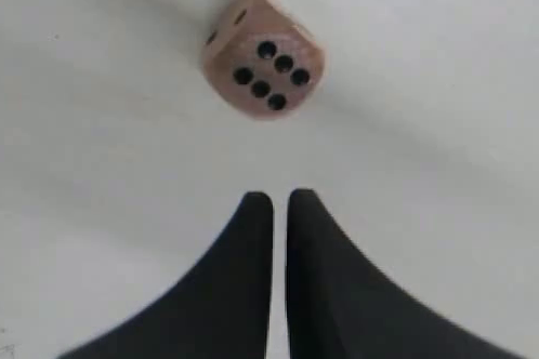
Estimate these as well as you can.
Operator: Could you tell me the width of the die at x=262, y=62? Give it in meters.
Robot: About 0.035 meters.
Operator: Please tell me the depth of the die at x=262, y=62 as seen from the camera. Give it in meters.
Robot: About 0.147 meters.
